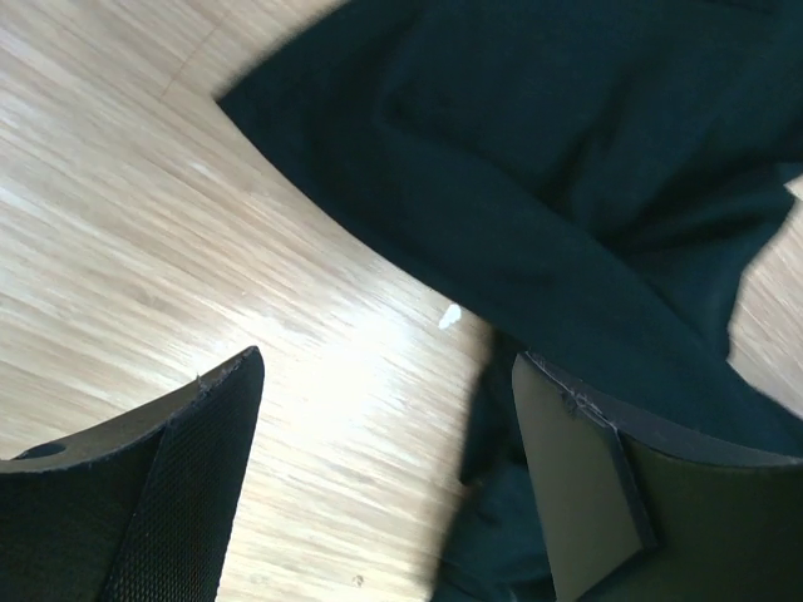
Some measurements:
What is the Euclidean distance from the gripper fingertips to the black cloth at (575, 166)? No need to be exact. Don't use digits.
nineteen centimetres

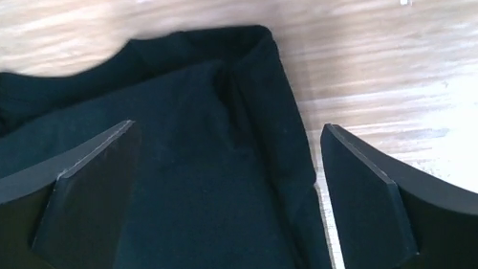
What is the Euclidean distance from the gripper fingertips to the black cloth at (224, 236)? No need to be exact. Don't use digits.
nine centimetres

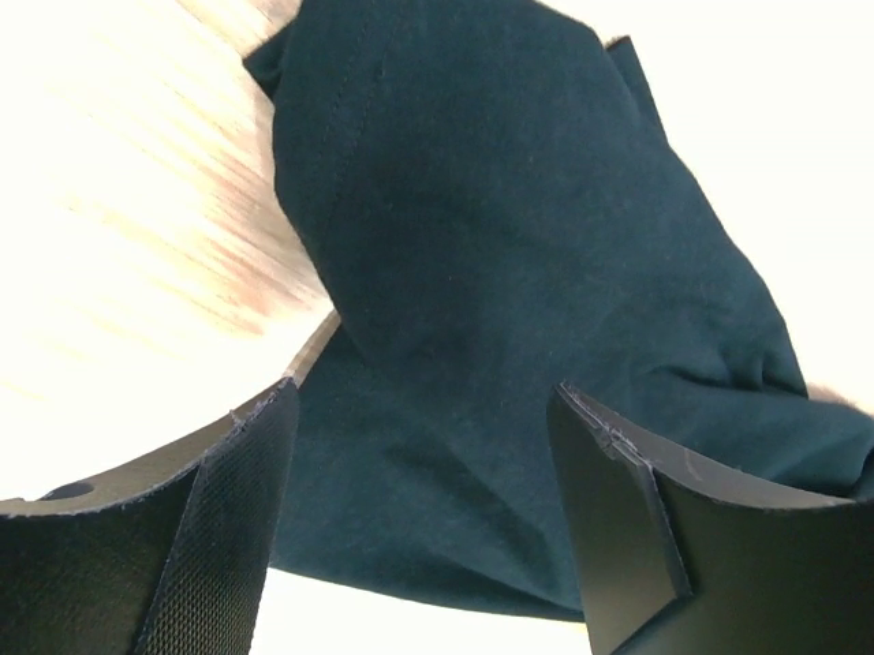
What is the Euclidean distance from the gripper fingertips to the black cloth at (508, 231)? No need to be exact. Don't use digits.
six centimetres

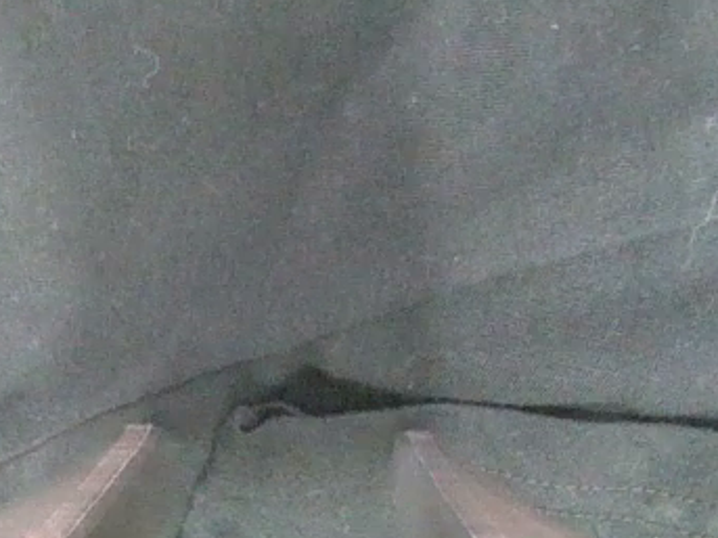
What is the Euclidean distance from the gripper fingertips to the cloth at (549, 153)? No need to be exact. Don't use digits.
seven centimetres

